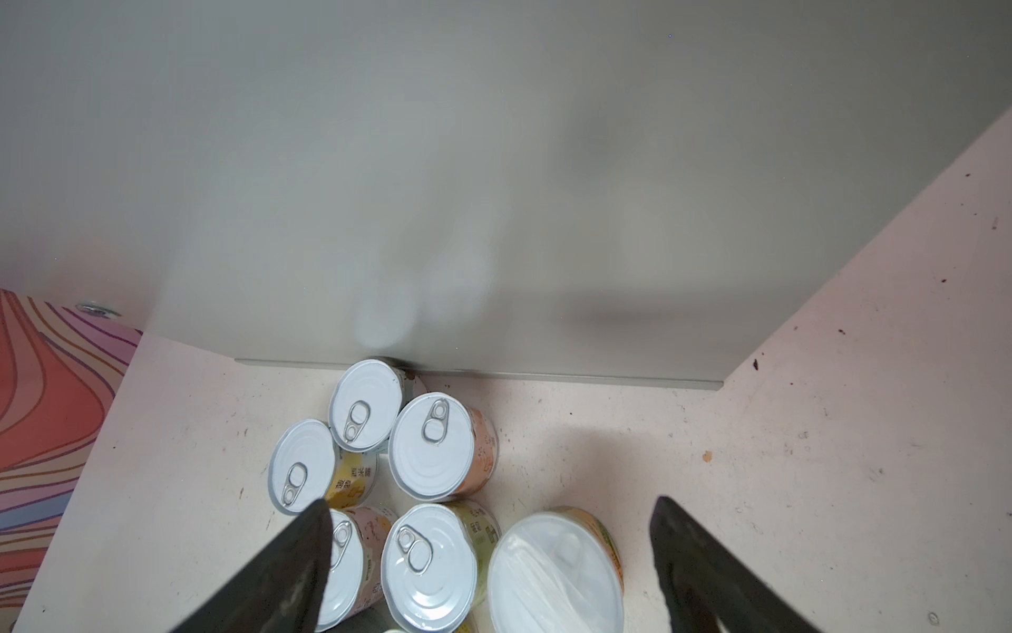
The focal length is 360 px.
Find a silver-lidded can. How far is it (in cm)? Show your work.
Position in the image: (374, 390)
Edges: (336, 443), (395, 367)
Span in pixels = sqrt((395 - 336)^2 + (443 - 367)^2) = 96 px
Real span ≈ 8.0 cm
Distance = focal length * real span / span in pixels = 360 * 8.0 / 96 = 30.0 cm
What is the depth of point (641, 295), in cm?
15.5
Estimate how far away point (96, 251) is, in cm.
18.3
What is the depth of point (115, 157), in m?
0.11
